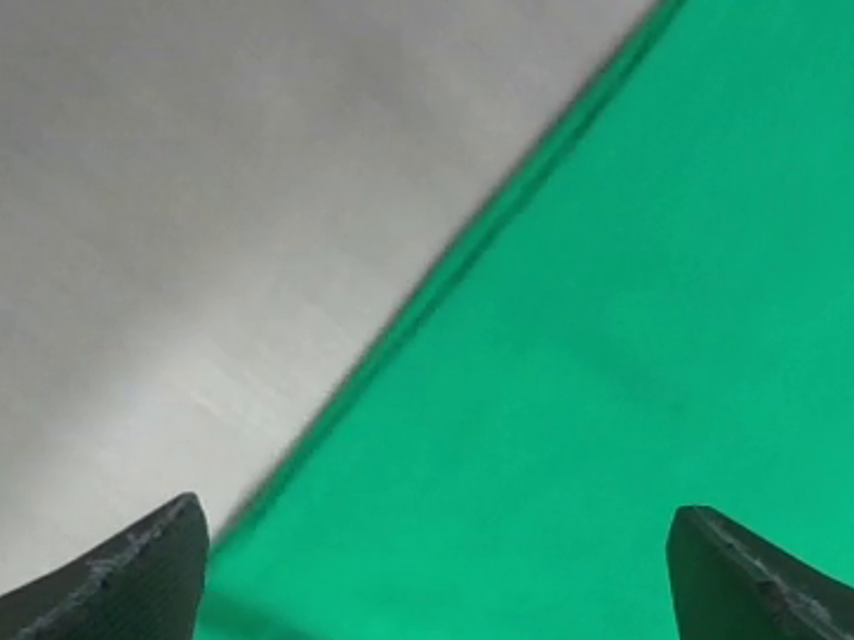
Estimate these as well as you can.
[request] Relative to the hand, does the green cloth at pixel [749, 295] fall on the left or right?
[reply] Right.
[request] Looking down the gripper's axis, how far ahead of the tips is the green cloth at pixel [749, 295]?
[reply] 4.3in.
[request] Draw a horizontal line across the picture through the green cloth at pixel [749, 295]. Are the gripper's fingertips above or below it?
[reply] Below.
